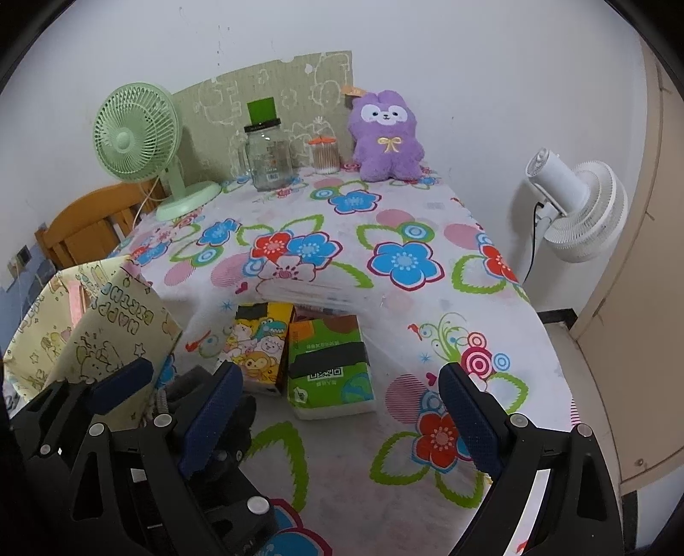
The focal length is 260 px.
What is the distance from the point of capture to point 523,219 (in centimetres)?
64.2

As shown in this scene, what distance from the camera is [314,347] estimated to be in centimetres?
18.0

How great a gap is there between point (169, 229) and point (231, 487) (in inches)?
19.90

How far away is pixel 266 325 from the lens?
0.650 feet

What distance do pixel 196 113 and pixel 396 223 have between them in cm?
56.9

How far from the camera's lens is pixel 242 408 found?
11.1cm

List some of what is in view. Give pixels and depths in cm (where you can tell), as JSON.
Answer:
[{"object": "wooden chair", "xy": [89, 223]}, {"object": "purple plush toy", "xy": [384, 137], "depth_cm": 42.0}, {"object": "green tissue pack", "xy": [326, 364], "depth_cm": 17.0}, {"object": "white floor fan", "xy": [576, 205]}]

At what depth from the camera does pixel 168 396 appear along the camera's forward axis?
142 millimetres

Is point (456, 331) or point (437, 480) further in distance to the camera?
point (456, 331)

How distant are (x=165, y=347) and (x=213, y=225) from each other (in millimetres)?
266

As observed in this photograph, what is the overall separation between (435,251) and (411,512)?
257 mm

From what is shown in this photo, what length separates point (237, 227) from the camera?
1.249ft

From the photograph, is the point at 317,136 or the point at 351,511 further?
the point at 317,136

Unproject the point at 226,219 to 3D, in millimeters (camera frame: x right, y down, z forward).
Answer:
(-193, -126, 410)

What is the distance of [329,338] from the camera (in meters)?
0.185

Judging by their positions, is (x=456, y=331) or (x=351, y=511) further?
(x=456, y=331)

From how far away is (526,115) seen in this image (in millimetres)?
430

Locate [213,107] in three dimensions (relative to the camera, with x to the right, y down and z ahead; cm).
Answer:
(-30.3, -44.6, 46.2)
